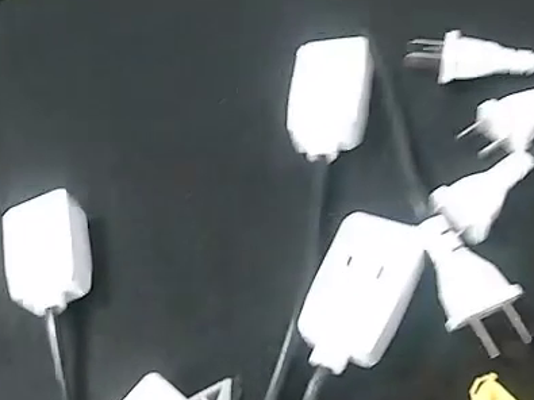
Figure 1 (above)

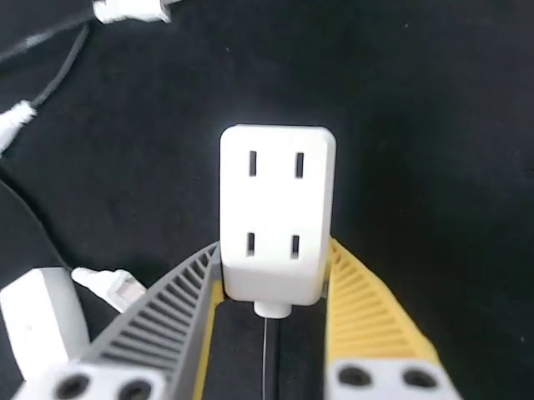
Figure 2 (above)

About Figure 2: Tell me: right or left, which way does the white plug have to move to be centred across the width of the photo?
Right
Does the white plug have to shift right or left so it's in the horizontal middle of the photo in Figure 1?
Left
